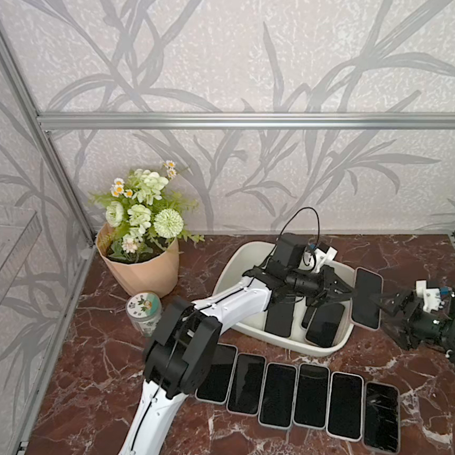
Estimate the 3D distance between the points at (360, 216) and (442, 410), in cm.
60.5
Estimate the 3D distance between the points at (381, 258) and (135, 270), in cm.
70.8
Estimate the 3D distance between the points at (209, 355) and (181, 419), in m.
0.35
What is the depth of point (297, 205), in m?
1.20
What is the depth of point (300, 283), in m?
0.84
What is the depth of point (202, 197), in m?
1.17
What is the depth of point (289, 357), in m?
0.96
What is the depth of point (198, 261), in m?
1.17
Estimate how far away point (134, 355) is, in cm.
97.0
